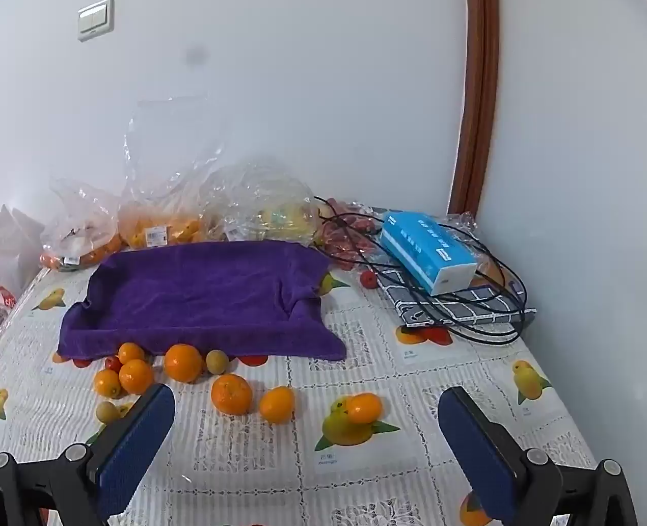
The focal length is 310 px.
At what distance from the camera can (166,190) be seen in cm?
39.0

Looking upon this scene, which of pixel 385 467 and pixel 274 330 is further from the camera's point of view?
pixel 274 330

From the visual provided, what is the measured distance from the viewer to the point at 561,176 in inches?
15.43

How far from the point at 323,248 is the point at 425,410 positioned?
315 millimetres

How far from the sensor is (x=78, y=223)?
426 mm

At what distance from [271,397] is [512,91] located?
2.209 feet

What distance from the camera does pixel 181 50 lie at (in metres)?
0.468

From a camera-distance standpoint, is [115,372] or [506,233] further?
[506,233]

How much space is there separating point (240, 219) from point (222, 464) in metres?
0.382

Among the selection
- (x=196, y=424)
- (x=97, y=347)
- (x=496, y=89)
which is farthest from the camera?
(x=496, y=89)

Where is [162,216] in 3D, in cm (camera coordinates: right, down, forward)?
(-29.3, -9.2, 52.1)

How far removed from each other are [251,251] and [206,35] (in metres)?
0.446

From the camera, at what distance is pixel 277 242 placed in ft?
1.683

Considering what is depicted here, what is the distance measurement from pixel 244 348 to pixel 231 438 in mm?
112

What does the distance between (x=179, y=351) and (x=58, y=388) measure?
0.193 m

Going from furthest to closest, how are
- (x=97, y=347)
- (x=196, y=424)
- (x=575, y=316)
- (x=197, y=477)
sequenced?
(x=575, y=316) → (x=97, y=347) → (x=196, y=424) → (x=197, y=477)

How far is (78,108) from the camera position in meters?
0.469

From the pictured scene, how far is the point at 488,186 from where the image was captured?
612mm

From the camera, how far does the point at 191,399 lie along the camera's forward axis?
0.294m

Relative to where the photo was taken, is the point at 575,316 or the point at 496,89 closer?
the point at 575,316

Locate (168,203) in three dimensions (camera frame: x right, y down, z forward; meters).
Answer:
(-0.268, -0.111, 0.496)

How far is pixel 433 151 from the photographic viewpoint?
2.138ft

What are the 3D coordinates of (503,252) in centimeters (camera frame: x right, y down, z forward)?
(37.0, -3.0, 57.0)
